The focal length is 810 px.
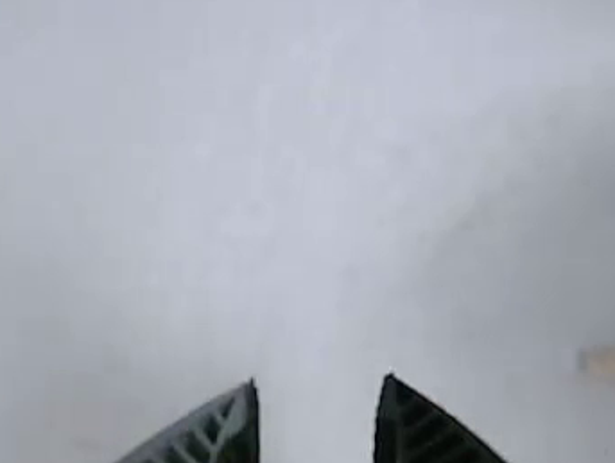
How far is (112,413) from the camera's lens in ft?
0.651

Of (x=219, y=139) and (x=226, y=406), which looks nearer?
(x=226, y=406)

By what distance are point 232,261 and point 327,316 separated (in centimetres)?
2.8

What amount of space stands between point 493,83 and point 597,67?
2.5cm

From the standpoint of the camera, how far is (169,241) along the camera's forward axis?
0.210 meters

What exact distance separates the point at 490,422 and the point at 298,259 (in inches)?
2.33

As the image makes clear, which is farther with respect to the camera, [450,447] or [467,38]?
[467,38]

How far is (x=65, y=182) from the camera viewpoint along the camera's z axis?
0.220m

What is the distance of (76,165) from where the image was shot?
0.726ft

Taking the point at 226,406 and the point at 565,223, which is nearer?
the point at 226,406

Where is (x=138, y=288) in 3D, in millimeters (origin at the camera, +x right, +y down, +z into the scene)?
(-43, 14, 207)

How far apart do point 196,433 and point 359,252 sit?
0.308 feet

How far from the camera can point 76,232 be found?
21.5 centimetres

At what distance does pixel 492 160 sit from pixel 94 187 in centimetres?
10.4

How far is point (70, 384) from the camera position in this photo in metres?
0.203

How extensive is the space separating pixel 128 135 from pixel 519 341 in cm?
11.5

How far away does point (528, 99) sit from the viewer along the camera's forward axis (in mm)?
204

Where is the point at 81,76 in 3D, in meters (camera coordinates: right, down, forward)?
(-0.064, -0.044, 0.230)

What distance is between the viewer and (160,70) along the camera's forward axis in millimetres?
225

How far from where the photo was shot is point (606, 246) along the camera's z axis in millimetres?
190

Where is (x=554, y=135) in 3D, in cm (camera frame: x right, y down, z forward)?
(6.0, -2.3, 20.1)
